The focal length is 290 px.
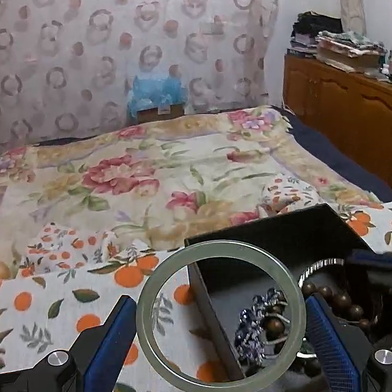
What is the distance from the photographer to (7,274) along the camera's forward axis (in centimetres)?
60.6

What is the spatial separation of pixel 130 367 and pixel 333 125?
1.858 metres

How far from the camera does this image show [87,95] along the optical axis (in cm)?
179.9

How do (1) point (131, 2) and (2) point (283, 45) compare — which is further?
(2) point (283, 45)

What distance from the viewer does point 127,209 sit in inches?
32.42

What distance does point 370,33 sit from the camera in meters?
1.570

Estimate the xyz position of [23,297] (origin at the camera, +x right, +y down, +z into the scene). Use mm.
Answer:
(-169, 92, 237)

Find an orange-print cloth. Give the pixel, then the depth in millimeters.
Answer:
[41, 318], 220 millimeters

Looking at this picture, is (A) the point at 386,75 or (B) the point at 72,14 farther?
(B) the point at 72,14

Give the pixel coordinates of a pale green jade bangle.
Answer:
(150, 330)

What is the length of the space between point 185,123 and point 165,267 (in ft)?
4.061

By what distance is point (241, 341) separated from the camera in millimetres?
188

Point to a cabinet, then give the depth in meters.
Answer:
[380, 132], 1.318 meters

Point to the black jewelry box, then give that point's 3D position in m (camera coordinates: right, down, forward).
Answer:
(311, 228), at (0.099, 0.027, 0.239)

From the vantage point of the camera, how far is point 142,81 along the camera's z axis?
1.868m

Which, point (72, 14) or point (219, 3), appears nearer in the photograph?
point (72, 14)

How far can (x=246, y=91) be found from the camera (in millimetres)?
2025

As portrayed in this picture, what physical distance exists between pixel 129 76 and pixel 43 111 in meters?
0.622

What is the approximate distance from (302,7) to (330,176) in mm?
1669

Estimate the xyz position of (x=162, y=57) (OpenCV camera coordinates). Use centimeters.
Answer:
(-24.0, -93.5, 182.7)

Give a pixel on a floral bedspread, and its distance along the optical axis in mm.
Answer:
(146, 181), 951 mm

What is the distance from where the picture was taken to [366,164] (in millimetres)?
1476
